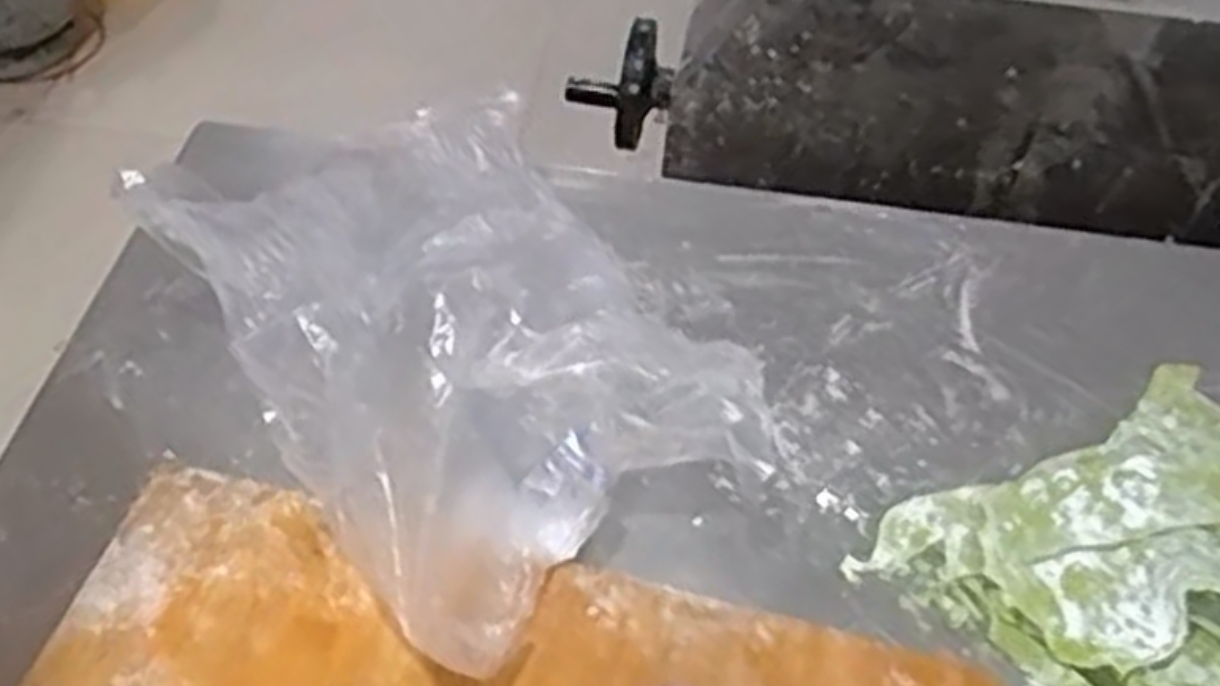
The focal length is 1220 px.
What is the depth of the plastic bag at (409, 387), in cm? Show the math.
Edges: (123, 172), (496, 673)
Real size ~ 27.6 cm
Apparent size = sqrt((496 - 123)**2 + (673 - 172)**2) = 625 px
Depth = focal length * real size / apparent size = 1220 * 27.6 / 625 = 53.9 cm
